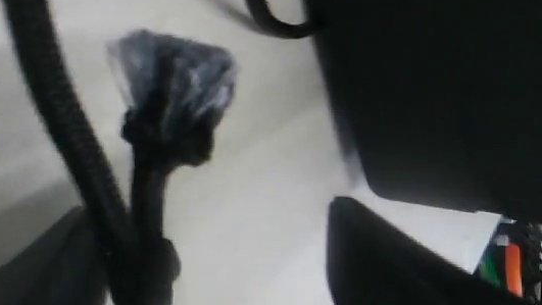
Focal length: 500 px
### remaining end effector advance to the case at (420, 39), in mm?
~127 mm

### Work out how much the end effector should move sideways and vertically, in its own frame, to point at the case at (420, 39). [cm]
right 9.1 cm, up 2.9 cm

